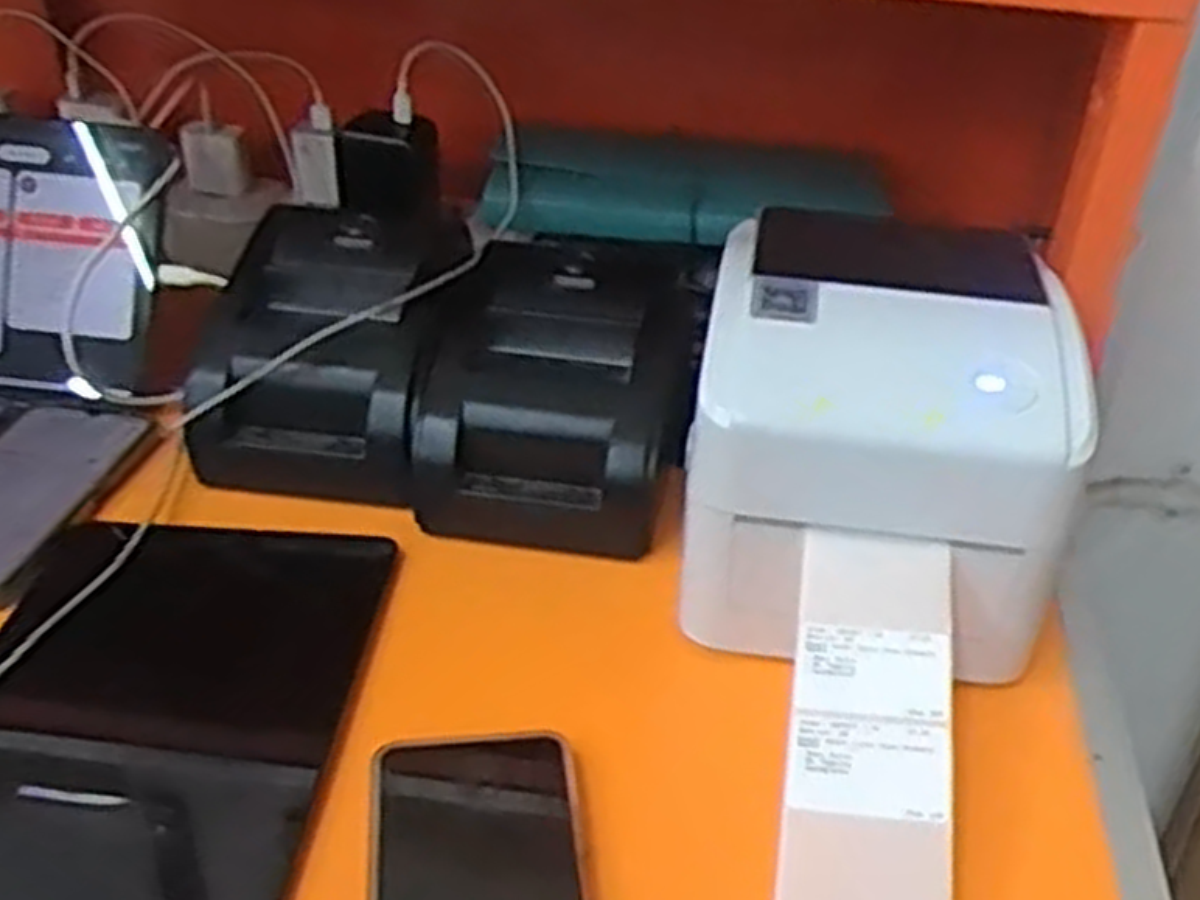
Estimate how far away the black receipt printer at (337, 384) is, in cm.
69.5
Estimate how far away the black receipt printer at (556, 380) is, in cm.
67.8
